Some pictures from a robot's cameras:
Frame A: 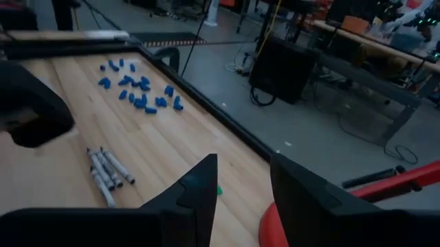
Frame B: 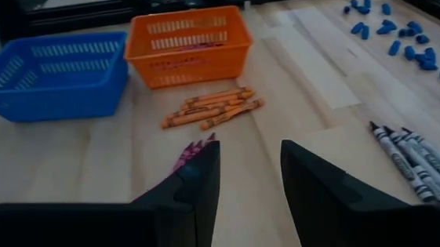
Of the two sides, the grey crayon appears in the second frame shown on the right.
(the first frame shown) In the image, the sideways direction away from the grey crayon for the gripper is right.
